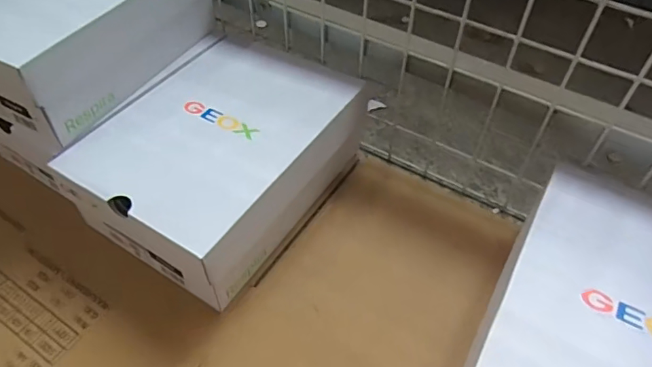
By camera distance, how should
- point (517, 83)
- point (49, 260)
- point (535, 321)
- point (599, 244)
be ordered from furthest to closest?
point (49, 260)
point (517, 83)
point (599, 244)
point (535, 321)

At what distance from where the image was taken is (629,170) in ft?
1.721

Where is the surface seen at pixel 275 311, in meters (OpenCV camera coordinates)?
(-0.057, 0.145, 0.562)

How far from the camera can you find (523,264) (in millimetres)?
468

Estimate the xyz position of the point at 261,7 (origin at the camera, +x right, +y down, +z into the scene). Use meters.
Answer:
(-0.088, -0.239, 0.672)

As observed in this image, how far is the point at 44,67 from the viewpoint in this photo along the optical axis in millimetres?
511

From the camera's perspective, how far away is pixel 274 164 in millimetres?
541

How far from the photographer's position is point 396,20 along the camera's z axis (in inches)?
22.23

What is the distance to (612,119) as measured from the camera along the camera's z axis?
50.6 centimetres

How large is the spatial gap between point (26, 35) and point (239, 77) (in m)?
0.242

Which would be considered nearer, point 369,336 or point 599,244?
point 599,244

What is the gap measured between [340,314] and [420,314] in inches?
3.52

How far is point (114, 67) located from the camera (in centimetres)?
59.1

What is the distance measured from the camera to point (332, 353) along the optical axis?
53.0cm

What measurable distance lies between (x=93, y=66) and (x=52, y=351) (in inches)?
12.49

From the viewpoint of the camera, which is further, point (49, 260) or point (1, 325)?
point (49, 260)

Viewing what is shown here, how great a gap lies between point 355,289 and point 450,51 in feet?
0.955

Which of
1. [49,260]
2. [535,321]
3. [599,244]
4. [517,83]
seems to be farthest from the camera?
[49,260]

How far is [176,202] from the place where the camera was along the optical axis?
1.678ft

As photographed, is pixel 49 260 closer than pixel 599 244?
No

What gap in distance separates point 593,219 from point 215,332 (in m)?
0.416

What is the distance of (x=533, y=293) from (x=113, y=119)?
1.645 feet

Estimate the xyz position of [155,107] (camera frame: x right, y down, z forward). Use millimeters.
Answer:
(-211, -95, 614)
